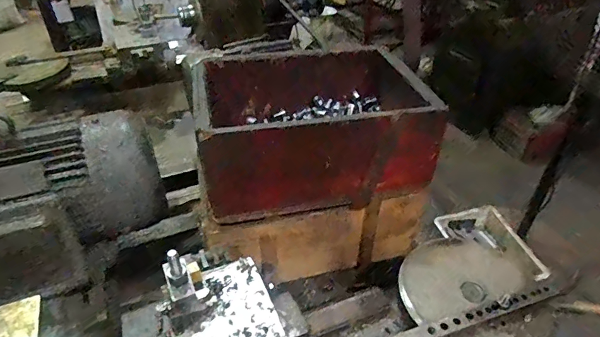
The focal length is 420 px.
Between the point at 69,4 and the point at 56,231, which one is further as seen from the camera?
the point at 69,4

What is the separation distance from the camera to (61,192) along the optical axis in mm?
562

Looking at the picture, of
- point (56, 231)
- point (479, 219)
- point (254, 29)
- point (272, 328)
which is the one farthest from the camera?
point (254, 29)

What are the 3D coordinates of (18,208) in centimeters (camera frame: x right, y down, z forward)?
(-34.3, 4.9, 51.4)

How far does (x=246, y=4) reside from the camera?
1274 millimetres

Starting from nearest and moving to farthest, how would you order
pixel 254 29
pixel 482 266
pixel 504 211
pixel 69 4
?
pixel 482 266
pixel 254 29
pixel 504 211
pixel 69 4

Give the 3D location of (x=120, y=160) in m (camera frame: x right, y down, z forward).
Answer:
(-0.255, -0.011, 0.600)

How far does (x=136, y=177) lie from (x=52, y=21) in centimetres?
235.8

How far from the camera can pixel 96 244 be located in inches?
24.61

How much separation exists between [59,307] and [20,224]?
16.5cm

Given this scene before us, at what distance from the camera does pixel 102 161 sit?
1.930 feet

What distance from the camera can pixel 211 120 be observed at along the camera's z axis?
55.1 centimetres

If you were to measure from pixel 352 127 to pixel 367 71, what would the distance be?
0.228 meters

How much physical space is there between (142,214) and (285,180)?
0.228 meters

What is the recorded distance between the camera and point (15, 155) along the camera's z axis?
0.571 metres

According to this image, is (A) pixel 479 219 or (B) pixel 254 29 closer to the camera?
(A) pixel 479 219

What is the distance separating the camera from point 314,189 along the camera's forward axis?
2.068 feet

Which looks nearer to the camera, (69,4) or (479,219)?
(479,219)

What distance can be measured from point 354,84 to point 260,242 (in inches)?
13.43

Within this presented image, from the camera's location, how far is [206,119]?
548 mm

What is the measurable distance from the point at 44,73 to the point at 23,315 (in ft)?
3.193

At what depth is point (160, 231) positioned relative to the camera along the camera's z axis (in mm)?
864

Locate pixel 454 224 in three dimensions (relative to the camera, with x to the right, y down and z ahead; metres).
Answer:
(0.305, 0.112, 0.833)
